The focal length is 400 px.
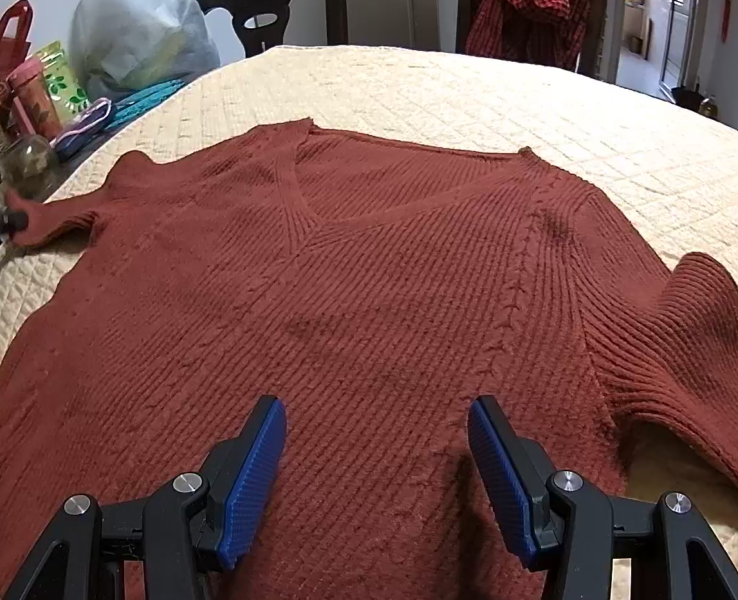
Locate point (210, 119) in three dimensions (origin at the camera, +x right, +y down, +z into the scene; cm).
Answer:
(-18.2, -20.8, 39.4)

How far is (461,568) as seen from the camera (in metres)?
0.096

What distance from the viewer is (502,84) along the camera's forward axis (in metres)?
0.378

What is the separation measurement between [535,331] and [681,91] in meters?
3.511

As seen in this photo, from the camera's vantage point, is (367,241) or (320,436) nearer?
(320,436)

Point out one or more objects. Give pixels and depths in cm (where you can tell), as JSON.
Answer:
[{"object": "red checked garment", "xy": [531, 0], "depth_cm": 62.5}, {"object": "glass jar", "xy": [25, 163]}, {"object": "rust-red ribbed V-neck sweater", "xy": [365, 311], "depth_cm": 17.0}, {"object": "cream quilted table cover", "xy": [601, 129], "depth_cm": 29.5}]

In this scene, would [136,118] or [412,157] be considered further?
[136,118]

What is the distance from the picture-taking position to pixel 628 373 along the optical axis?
4.66 inches

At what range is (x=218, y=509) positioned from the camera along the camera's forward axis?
0.068 m

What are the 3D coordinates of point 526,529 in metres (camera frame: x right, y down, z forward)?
(0.031, 0.045, 0.064)

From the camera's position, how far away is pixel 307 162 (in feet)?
0.901

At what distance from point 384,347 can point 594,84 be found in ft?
1.518

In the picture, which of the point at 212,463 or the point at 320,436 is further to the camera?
the point at 320,436

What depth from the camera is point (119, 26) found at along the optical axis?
0.521 meters

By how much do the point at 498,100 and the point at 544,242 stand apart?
23.5 centimetres

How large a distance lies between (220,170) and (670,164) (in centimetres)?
37.7

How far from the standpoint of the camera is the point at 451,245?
0.193 metres

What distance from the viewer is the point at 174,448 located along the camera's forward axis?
0.128 metres
